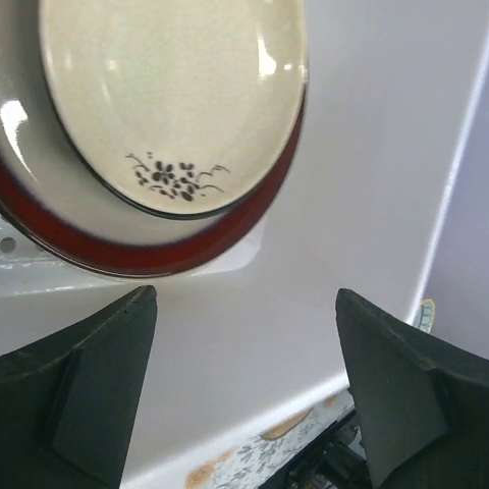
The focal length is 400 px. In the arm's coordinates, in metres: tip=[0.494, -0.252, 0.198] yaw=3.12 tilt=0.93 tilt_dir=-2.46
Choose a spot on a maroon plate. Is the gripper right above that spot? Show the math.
Maroon plate: at (95, 254)
Where the gripper would land: (120, 241)
Gap right in the picture ≈ -0.015 m
Gap up in the picture ≈ -0.002 m
Picture right, in the arm's axes = (cos(yaw), sin(yaw)) = (cos(3.12), sin(3.12)) = (-1.000, 0.022)
Picture up, in the arm's axes = (-sin(yaw), cos(yaw)) = (-0.022, -1.000)
Move = gap right × picture right + gap up × picture up = -0.015 × (-1.000, 0.022) + (-0.002) × (-0.022, -1.000) = (0.015, 0.002) m
Target = tip + move = (0.494, -0.252) + (0.015, 0.002) = (0.509, -0.250) m
Length of the move = √(0.015² + 0.002²) = 0.015 m
Lined up (within 0.02 m)? 0.015 < 0.02, so yes
